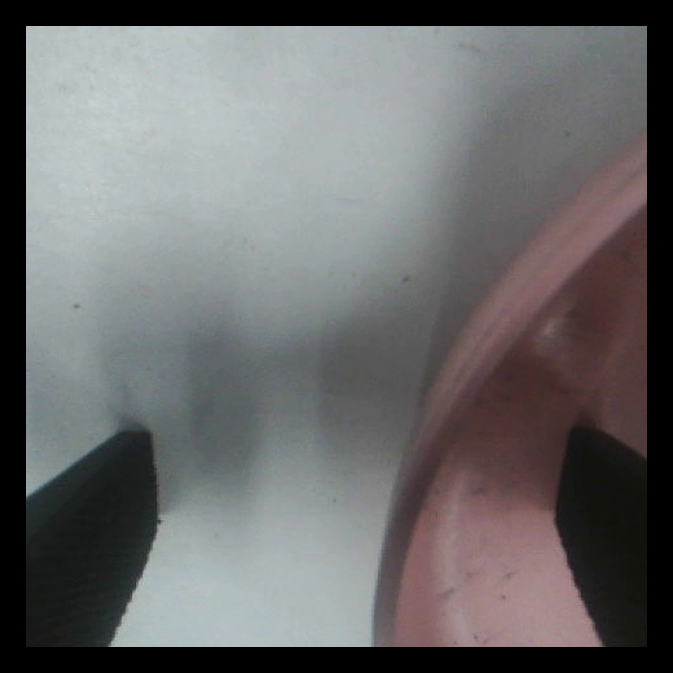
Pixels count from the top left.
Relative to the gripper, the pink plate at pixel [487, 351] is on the right.
